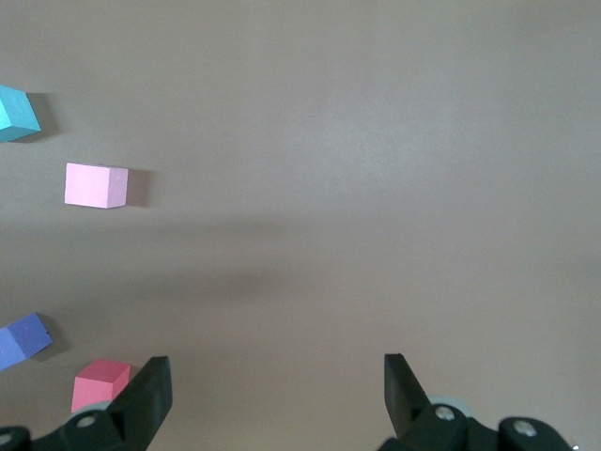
dist the light blue cube at pixel (17, 116) to the purple block at pixel (23, 337)? (in centimeters)
34 centimetres

Would the pink block at pixel (99, 187) make it through a 10 centimetres-wide passage? Return a boolean.
True

